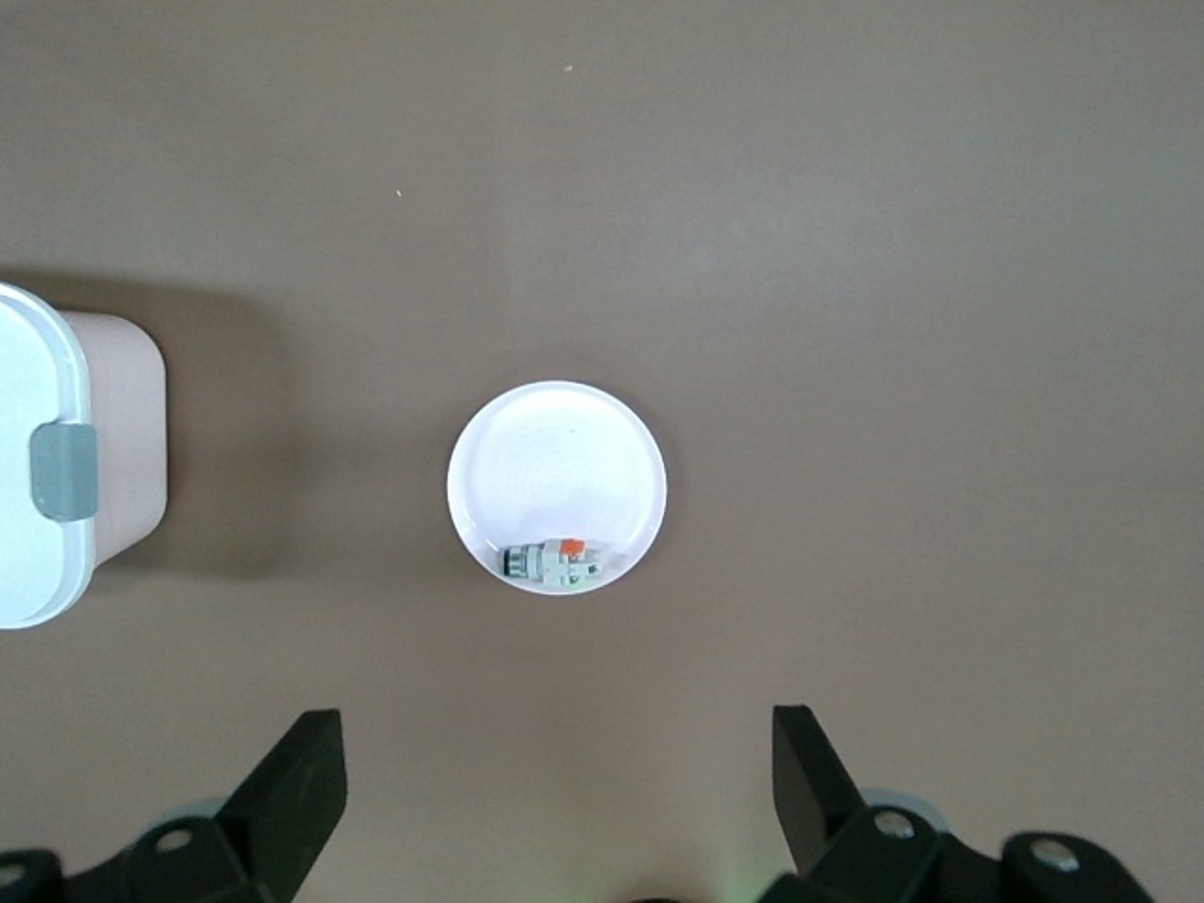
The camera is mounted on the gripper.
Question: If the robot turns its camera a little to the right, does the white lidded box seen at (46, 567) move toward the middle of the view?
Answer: no

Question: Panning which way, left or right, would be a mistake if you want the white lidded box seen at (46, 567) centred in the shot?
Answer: right

